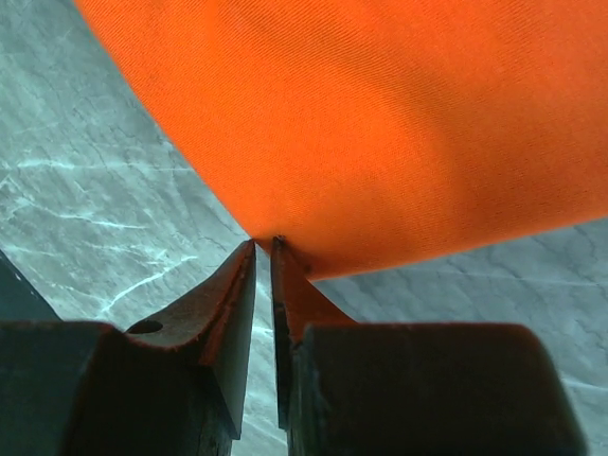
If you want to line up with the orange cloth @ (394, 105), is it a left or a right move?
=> right
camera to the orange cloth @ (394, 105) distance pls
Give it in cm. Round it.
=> around 10 centimetres
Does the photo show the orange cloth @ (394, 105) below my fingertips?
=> no
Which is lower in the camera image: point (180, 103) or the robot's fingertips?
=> the robot's fingertips
